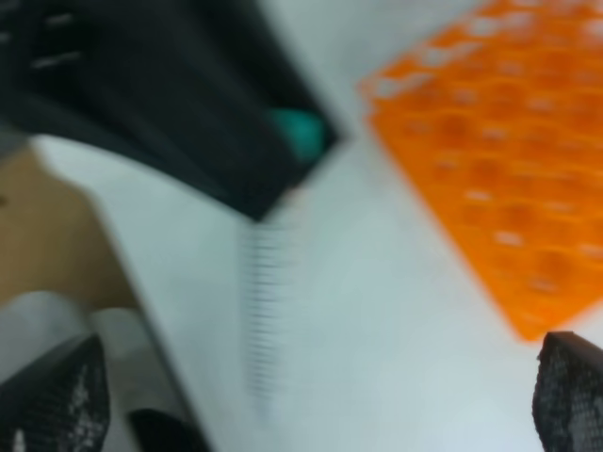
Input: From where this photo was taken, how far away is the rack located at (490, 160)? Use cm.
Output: about 36.5 centimetres
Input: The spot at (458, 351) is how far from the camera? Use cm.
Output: about 39.9 centimetres
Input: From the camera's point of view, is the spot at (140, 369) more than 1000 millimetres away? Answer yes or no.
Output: no
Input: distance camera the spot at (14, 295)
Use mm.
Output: about 1172 millimetres
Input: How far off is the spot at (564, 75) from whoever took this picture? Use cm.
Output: about 36.7 centimetres
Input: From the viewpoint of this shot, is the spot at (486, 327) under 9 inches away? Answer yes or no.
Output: no
